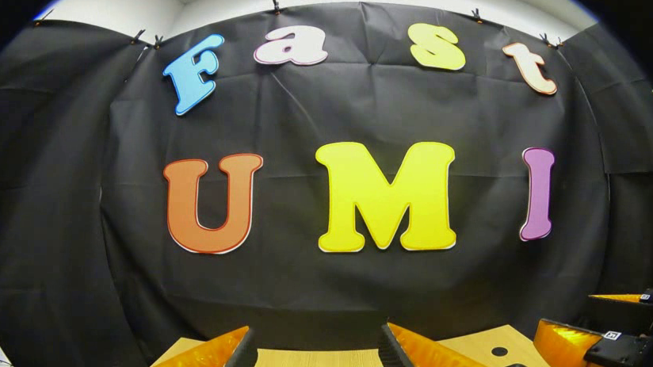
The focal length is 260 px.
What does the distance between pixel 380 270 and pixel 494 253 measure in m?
0.277

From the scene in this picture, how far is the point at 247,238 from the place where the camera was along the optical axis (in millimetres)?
494

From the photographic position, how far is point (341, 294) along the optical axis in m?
0.468

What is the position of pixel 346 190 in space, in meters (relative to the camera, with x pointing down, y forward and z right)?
(0.015, 0.491, 0.039)

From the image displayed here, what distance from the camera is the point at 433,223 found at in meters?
0.477

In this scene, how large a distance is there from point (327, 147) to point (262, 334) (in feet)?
1.616

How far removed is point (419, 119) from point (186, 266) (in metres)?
0.633

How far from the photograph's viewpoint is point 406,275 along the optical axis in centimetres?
47.0

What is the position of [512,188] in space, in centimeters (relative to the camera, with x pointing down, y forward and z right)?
(-1.0, 47.9, 43.3)

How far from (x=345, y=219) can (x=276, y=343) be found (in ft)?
1.204

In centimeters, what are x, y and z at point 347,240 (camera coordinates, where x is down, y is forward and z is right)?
(12.6, 48.2, 4.2)

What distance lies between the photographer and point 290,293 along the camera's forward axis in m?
0.473

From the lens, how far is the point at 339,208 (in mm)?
489

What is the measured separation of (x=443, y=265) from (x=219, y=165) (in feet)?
1.767

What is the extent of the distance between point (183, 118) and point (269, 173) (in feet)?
0.923

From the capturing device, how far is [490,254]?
46.6 centimetres

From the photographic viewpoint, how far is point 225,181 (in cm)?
51.2

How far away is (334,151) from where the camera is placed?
1.645 feet
